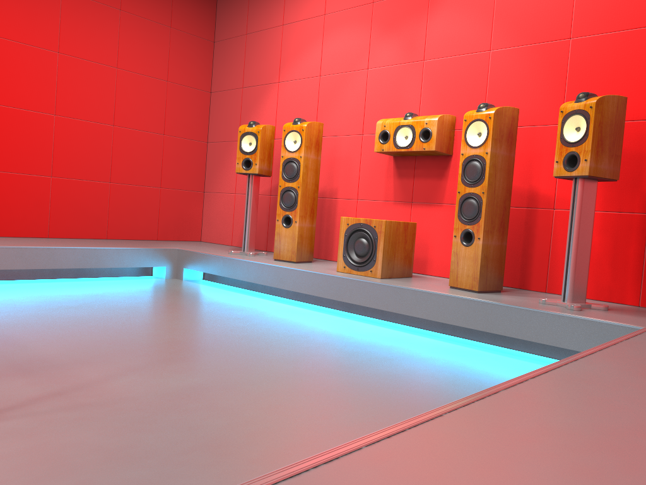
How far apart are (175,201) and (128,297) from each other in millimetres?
2044

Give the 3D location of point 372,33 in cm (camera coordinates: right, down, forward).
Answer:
(38, -159, 426)

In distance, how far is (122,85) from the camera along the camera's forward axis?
4.93 metres

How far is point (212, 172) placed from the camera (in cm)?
558

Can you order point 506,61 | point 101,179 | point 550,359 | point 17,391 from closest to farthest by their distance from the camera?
point 17,391 < point 550,359 < point 506,61 < point 101,179

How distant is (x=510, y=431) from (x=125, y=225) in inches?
182

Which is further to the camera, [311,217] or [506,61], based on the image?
[311,217]

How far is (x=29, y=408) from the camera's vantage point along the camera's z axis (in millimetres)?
1583

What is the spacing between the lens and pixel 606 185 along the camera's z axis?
3129 millimetres

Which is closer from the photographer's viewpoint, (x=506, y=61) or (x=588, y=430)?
(x=588, y=430)

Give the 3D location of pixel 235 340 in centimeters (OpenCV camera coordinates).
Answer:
(-41, 45, 260)

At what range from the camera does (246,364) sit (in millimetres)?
2212

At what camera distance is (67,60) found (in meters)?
4.57

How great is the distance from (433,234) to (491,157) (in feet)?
3.10

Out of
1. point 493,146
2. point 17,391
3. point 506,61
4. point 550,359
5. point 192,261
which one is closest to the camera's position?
point 17,391

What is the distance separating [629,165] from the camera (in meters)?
3.05

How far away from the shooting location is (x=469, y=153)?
3.13 meters

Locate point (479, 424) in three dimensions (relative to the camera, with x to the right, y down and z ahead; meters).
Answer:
(0.28, 0.33, 1.02)

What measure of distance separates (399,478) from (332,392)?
3.86 feet

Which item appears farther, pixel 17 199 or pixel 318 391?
pixel 17 199

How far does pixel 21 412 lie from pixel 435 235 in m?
2.87

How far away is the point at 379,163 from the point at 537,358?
77.7 inches

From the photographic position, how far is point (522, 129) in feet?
11.4
